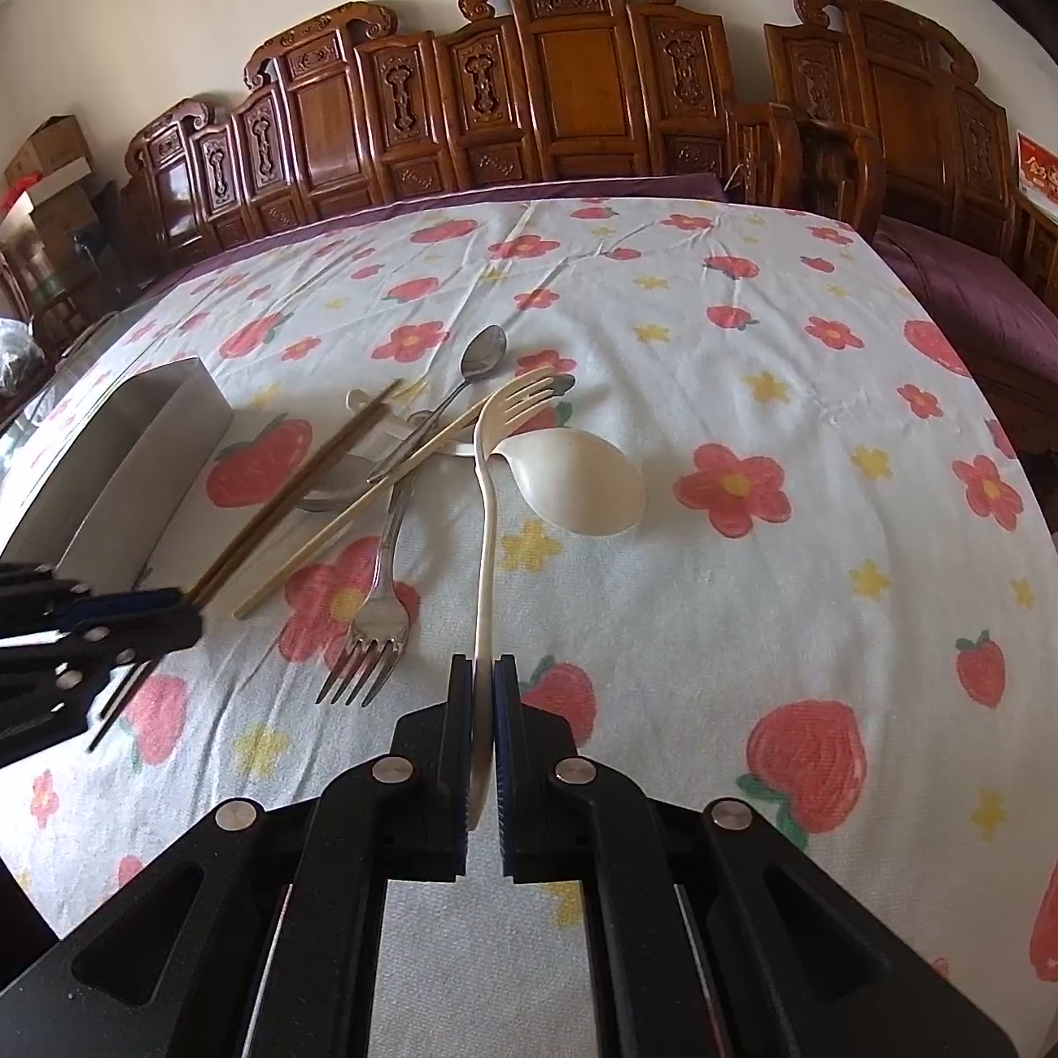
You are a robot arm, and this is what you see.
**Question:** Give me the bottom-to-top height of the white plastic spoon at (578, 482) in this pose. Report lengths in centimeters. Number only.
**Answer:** 2.5

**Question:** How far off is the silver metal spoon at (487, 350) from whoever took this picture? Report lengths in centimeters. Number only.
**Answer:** 29.3

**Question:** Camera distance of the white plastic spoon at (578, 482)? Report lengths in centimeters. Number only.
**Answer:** 19.9

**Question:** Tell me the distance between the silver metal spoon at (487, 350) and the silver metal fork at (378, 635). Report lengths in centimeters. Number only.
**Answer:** 18.9

